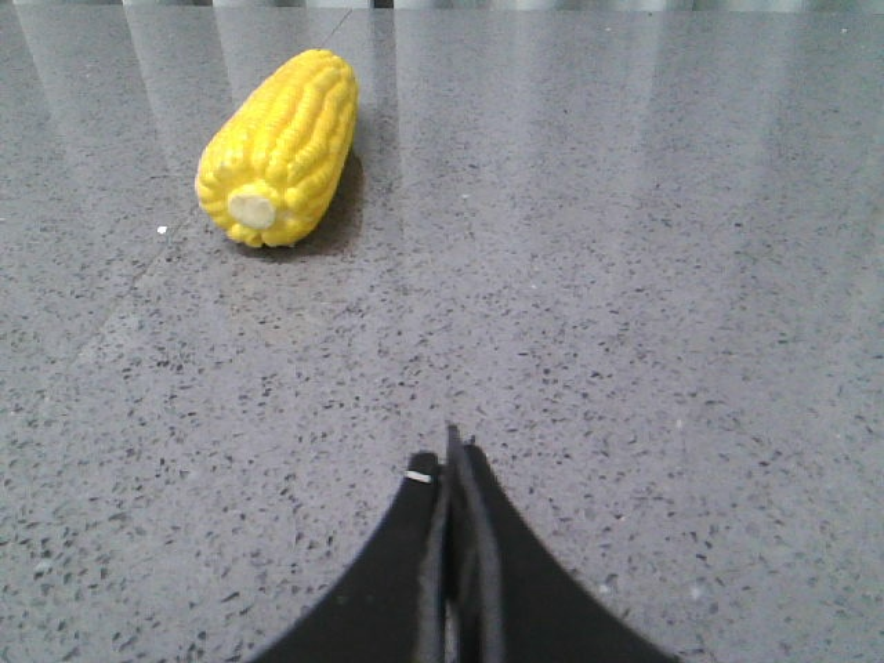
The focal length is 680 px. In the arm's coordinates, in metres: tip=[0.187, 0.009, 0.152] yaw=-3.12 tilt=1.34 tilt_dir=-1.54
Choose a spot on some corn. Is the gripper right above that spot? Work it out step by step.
Corn: pixel (283, 144)
Spot straight below the gripper: (464, 647)
Offset right in the image ≈ -0.060 m
Offset up in the image ≈ 0.167 m
Image right, in the arm's axes = (cos(yaw), sin(yaw)) = (cos(-3.12), sin(-3.12)) = (-1.000, -0.022)
Image up, in the arm's axes = (-sin(yaw), cos(yaw)) = (0.022, -1.000)
Move = offset right * image right + offset up * image up = -0.060 * (-1.000, -0.022) + 0.167 * (0.022, -1.000) = (0.064, -0.166) m
Target = tip + move = (0.187, 0.009) + (0.064, -0.166) = (0.251, -0.157) m
Distance to move = sqrt(0.064^2 + (-0.166)^2) = 0.178 m
Lined up (within 0.02 m)? 0.178 >= 0.02, so no
